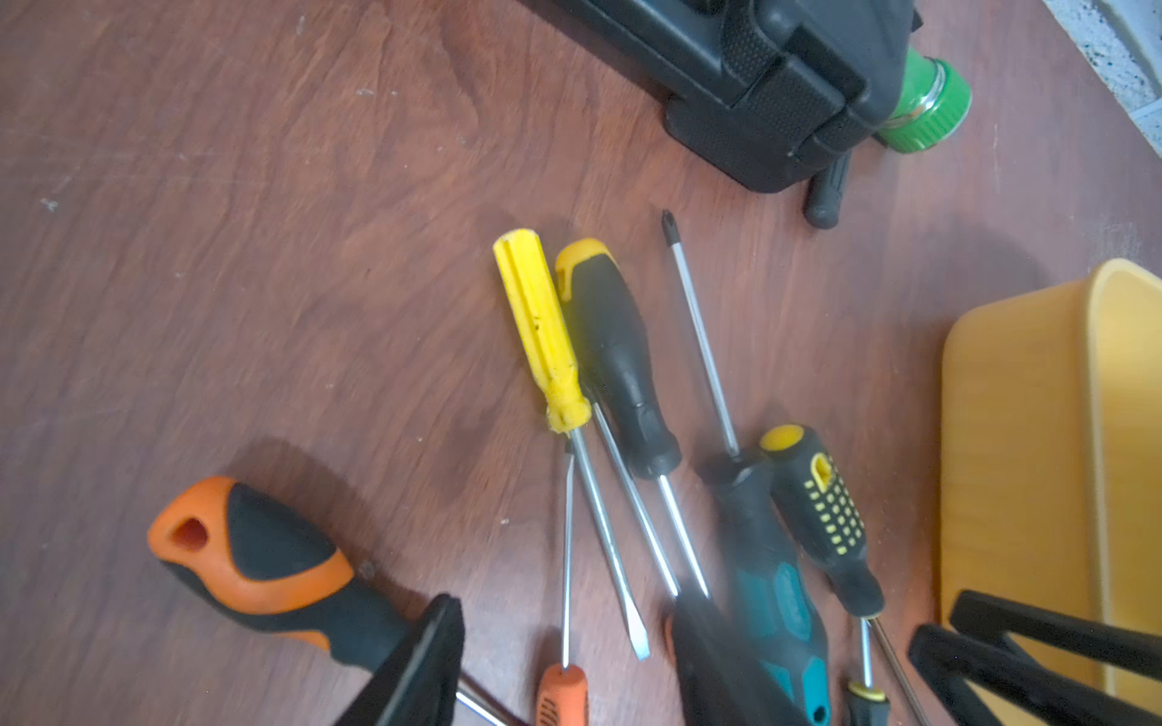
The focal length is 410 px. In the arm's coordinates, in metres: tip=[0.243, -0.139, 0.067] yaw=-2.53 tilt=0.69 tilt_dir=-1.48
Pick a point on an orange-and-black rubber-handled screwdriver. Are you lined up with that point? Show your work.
Orange-and-black rubber-handled screwdriver: at (256, 561)
Going straight down, the gripper lands at: (512, 536)
Offset right in the picture ≈ -0.071 m
Offset up in the picture ≈ 0.007 m, ignoring height (the point only appears below the landing spot because of the viewpoint)
Picture right, in the arm's axes = (cos(yaw), sin(yaw)) = (cos(-2.53), sin(-2.53)) = (-0.819, -0.574)
Picture up, in the arm's axes = (-sin(yaw), cos(yaw)) = (0.574, -0.819)
Move = offset right × picture right + offset up × picture up = -0.071 × (-0.819, -0.574) + 0.007 × (0.574, -0.819) = (0.062, 0.035) m
New position = tip + move = (0.243, -0.139) + (0.062, 0.035) = (0.305, -0.104) m
Distance to move = √(0.062² + 0.035²) = 0.071 m
Lined up (within 0.02 m)? 0.071 ≥ 0.02, so no
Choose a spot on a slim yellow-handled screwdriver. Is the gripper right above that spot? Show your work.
Slim yellow-handled screwdriver: at (518, 250)
Going straight down, the gripper lands at: (512, 536)
Offset right in the picture ≈ -0.004 m
Offset up in the picture ≈ 0.093 m
Picture right, in the arm's axes = (cos(yaw), sin(yaw)) = (cos(-2.53), sin(-2.53)) = (-0.819, -0.574)
Picture up, in the arm's axes = (-sin(yaw), cos(yaw)) = (0.574, -0.819)
Move = offset right × picture right + offset up × picture up = -0.004 × (-0.819, -0.574) + 0.093 × (0.574, -0.819) = (0.057, -0.074) m
New position = tip + move = (0.243, -0.139) + (0.057, -0.074) = (0.300, -0.213) m
Distance to move = √(0.057² + (-0.074)²) = 0.093 m
Lined up (within 0.02 m)? 0.093 ≥ 0.02, so no
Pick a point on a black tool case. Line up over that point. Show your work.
Black tool case: at (781, 74)
Going straight down, the gripper lands at: (512, 536)
Offset right in the picture ≈ 0.080 m
Offset up in the picture ≈ 0.153 m
Picture right, in the arm's axes = (cos(yaw), sin(yaw)) = (cos(-2.53), sin(-2.53)) = (-0.819, -0.574)
Picture up, in the arm's axes = (-sin(yaw), cos(yaw)) = (0.574, -0.819)
Move = offset right × picture right + offset up × picture up = 0.080 × (-0.819, -0.574) + 0.153 × (0.574, -0.819) = (0.022, -0.171) m
New position = tip + move = (0.243, -0.139) + (0.022, -0.171) = (0.265, -0.310) m
Distance to move = √(0.022² + (-0.171)²) = 0.172 m
Lined up already (within 0.02 m)? 0.172 ≥ 0.02, so no
